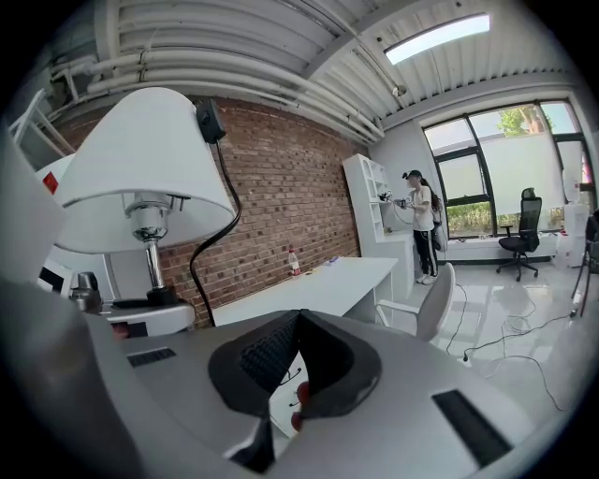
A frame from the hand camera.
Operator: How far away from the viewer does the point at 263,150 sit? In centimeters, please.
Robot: About 114.9 centimeters
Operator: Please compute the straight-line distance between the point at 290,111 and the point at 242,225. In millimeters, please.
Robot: About 1509 millimeters
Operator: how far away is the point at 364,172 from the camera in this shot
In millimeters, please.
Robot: About 1591 millimeters
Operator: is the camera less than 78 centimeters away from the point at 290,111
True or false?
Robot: False
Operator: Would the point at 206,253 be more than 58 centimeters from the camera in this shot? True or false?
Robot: True
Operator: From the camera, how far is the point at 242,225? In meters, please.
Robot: About 1.024 meters
